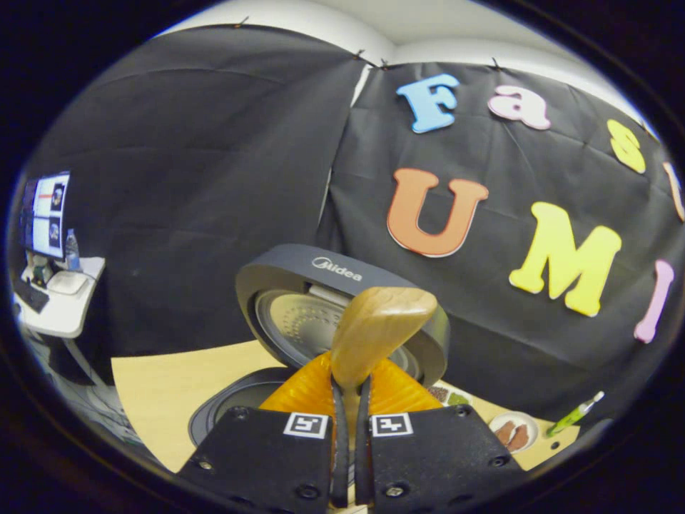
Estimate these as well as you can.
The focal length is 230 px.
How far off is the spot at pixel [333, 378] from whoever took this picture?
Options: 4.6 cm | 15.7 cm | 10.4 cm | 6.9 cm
10.4 cm
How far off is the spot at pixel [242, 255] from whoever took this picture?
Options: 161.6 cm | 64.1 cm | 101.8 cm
101.8 cm
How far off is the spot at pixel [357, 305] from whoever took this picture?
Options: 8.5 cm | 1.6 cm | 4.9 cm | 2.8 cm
8.5 cm
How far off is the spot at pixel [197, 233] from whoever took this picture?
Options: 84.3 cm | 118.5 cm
84.3 cm
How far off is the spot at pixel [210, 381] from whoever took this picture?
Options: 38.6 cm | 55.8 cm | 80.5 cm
38.6 cm
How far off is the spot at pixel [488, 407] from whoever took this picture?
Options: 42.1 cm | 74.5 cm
42.1 cm
